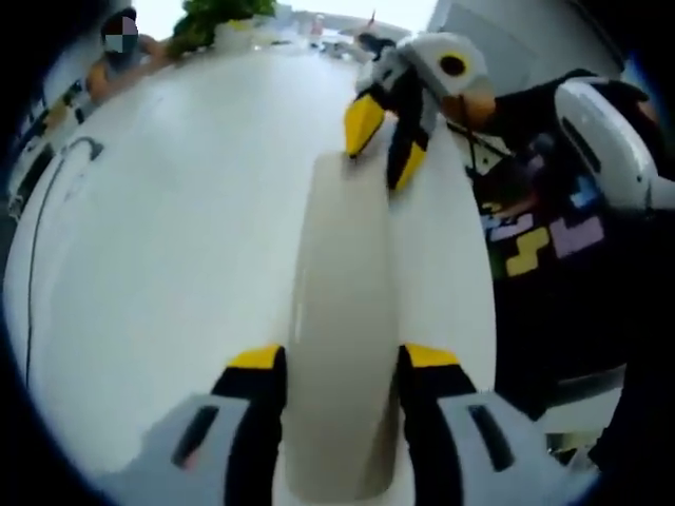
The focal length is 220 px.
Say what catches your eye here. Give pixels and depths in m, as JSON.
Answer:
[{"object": "cream cutlery case", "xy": [343, 316], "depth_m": 0.100}, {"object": "white table", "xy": [170, 241], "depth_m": 0.138}]

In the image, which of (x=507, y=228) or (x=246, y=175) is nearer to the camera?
(x=246, y=175)

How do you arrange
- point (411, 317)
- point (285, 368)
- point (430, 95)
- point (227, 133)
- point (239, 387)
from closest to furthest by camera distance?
point (239, 387)
point (285, 368)
point (411, 317)
point (430, 95)
point (227, 133)

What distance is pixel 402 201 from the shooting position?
0.198m

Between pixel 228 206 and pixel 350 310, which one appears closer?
pixel 350 310

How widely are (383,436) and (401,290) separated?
0.338 feet

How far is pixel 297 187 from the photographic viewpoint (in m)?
0.185

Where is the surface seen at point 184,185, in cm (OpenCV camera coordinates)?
(-15.4, -6.3, 16.5)

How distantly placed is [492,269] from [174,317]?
0.305 m

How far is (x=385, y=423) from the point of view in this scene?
2.97 inches

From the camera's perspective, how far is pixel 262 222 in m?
0.161

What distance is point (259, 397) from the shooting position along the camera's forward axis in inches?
2.41

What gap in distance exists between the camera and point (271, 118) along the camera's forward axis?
0.234 m

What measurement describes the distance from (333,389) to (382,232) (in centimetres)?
8.6

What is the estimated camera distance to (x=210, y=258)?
0.140m

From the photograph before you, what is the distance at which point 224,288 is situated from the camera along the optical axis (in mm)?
133

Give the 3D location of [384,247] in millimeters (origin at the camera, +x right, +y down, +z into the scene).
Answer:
(22, -2, 119)

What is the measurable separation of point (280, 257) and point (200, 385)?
0.350 ft
